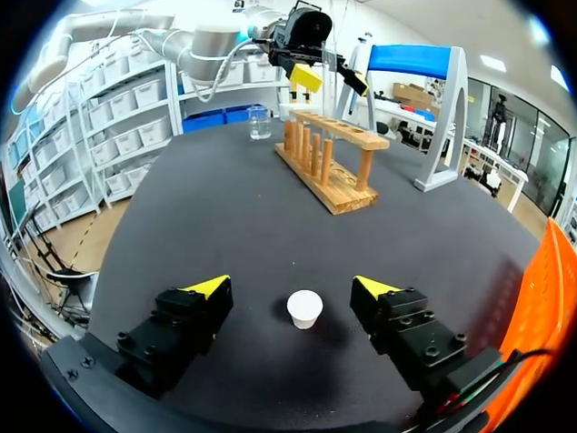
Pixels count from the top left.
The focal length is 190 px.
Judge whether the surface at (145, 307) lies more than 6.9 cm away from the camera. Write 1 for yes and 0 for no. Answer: 1
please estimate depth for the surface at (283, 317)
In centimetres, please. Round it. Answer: The depth of the surface at (283, 317) is 13 cm.
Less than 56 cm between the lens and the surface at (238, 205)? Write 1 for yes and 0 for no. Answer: 1
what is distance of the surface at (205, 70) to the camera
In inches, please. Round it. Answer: The distance from the camera to the surface at (205, 70) is 11 in.
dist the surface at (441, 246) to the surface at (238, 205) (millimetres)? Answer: Taking depth into account, the surface at (441, 246) and the surface at (238, 205) are 252 mm apart.
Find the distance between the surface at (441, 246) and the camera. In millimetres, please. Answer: From the lens, the surface at (441, 246) is about 165 mm away.
